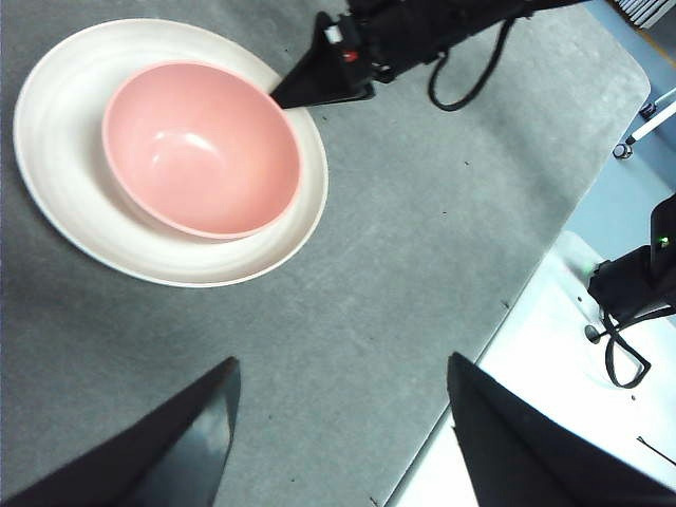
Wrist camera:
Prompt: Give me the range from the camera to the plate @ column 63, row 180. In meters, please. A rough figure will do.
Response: Roughly 0.32 m.

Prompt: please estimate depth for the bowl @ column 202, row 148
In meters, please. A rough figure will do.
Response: I'd estimate 0.38 m.

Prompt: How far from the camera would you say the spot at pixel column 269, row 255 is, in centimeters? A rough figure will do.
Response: Looks like 36 cm.

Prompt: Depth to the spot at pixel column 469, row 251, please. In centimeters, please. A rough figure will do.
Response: Roughly 47 cm.

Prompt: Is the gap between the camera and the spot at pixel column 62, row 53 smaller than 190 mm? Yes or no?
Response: No.

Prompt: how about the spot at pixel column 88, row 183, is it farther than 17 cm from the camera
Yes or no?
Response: Yes.

